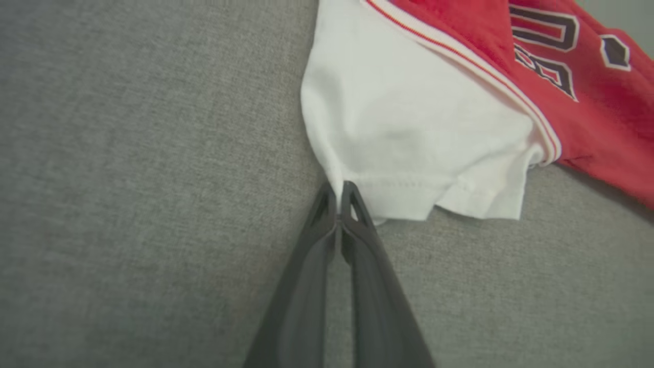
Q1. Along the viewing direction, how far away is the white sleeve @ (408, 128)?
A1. The camera is 10.4 centimeters from the white sleeve @ (408, 128).

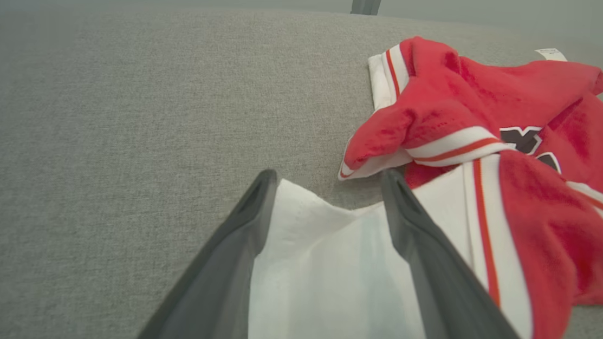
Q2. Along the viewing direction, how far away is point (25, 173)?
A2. The camera is 16.1 centimeters from point (25, 173).

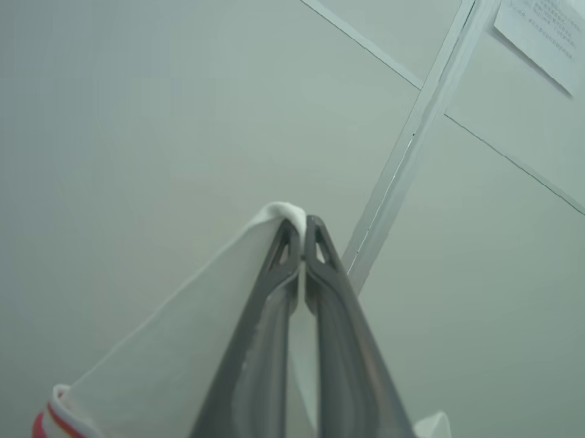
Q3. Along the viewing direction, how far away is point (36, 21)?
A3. The camera is 41.3 centimeters from point (36, 21).

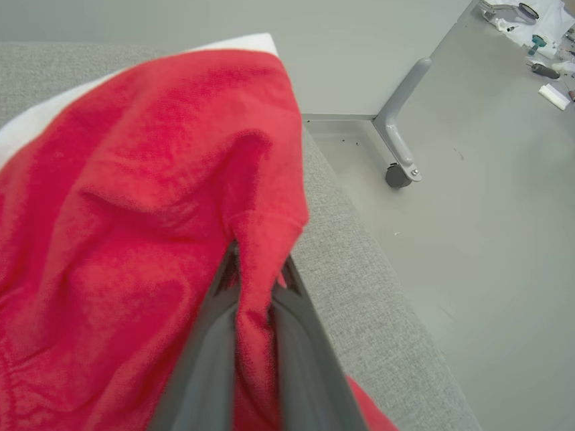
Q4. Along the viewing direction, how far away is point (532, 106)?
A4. The camera is 146.8 centimeters from point (532, 106).

